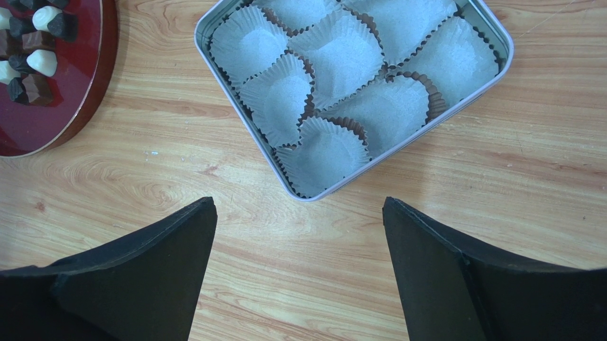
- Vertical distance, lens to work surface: 28.1 cm
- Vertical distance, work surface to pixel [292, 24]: 2.8 cm
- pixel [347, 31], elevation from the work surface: 2.4 cm
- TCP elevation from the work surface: 13.9 cm
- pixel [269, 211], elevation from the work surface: 0.0 cm
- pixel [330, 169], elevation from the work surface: 2.3 cm
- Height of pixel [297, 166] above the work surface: 2.3 cm
